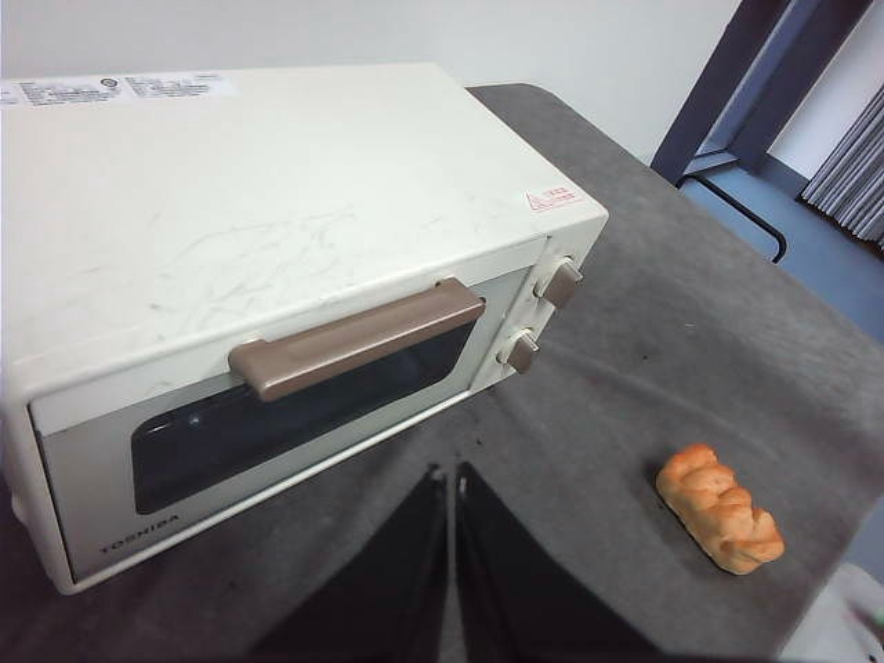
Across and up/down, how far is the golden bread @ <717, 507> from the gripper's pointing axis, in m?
0.210 m right / 0.236 m down
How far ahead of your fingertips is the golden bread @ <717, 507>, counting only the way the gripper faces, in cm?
31.7 cm
